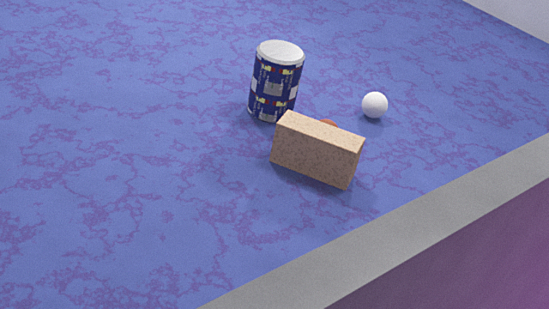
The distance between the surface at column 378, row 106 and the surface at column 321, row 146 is 0.207 m.
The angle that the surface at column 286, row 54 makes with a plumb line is 90 degrees.
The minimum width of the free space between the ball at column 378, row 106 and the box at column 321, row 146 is 0.155 m.
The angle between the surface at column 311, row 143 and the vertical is 0 degrees.
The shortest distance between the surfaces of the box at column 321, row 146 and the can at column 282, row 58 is 0.057 m.
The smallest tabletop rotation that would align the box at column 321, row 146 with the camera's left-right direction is 23 degrees.
